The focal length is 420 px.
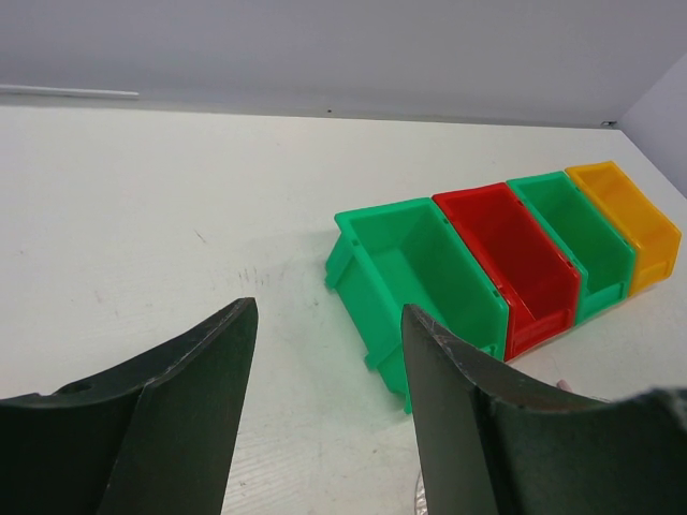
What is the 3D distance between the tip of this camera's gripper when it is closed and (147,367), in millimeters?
72

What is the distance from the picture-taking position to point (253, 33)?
51.0cm

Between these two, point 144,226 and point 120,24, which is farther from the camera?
point 120,24

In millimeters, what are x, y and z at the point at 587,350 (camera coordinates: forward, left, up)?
(501, -295, -105)

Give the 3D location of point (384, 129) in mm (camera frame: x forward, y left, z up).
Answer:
(622, -64, 196)

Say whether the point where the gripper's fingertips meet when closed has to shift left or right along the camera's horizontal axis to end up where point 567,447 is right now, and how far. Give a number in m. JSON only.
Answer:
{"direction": "right", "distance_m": 0.030}

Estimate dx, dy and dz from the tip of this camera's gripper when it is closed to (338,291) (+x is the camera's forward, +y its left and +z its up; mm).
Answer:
(282, -2, -12)

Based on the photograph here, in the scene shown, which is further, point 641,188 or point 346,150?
point 641,188

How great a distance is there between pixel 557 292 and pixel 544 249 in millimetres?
50

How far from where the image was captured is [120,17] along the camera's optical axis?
447 millimetres

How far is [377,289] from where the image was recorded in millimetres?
354

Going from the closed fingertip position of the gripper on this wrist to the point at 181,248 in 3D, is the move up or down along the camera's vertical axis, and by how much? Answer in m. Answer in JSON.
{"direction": "up", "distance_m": 0.031}

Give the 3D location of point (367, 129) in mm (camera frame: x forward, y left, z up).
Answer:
(609, -38, 192)

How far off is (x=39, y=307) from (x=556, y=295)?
0.502 metres

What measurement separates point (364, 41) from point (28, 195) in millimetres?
439

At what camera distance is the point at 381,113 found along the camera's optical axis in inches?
26.94

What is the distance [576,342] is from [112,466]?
0.547 meters

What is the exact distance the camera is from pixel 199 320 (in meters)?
0.373

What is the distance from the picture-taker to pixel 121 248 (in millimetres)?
388

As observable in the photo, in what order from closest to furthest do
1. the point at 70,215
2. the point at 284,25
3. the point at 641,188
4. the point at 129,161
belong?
the point at 70,215
the point at 129,161
the point at 284,25
the point at 641,188

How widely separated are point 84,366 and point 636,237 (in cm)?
69.3

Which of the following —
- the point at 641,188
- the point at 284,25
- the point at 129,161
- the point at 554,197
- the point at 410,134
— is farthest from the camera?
the point at 641,188

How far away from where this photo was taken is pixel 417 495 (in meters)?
0.347

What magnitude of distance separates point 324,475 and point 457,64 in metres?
0.610

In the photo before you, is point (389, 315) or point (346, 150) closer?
point (389, 315)

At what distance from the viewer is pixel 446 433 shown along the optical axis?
0.279ft

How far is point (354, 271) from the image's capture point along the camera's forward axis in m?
0.392
